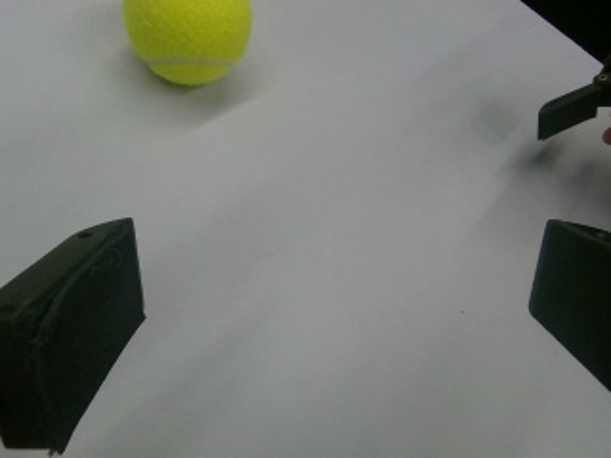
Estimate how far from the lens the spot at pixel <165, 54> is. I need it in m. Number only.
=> 0.200
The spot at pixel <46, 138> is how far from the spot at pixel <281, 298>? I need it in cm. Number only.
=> 13.8
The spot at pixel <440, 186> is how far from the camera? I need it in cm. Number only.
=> 27.0
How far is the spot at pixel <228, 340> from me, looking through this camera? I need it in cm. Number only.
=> 18.1
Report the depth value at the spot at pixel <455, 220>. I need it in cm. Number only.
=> 26.0
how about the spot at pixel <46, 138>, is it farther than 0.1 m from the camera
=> yep
